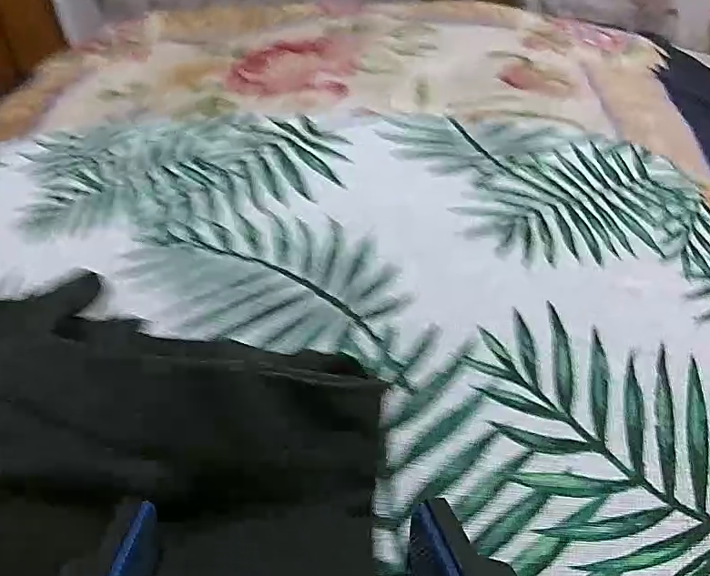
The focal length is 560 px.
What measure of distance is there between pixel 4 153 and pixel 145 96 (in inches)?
29.65

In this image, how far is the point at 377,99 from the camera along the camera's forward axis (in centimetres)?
84.1

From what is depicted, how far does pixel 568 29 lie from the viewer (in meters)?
1.09

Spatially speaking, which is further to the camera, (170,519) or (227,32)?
(227,32)

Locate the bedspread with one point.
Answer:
(606, 385)

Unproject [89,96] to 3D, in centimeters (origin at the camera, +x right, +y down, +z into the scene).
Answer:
(-48.0, -37.6, 94.5)

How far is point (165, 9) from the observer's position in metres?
1.93

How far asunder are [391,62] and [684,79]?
59.3cm

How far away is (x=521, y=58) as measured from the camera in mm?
960

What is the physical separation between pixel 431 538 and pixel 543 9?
1.99 metres

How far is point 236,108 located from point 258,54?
24.8 cm

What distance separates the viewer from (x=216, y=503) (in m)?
0.12

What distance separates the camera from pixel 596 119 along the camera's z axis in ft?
2.58

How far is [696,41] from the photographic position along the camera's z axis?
5.221ft

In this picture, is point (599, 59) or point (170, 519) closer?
point (170, 519)

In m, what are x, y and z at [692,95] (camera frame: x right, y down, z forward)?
(0.639, -0.382, 0.891)

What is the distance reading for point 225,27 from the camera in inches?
45.98
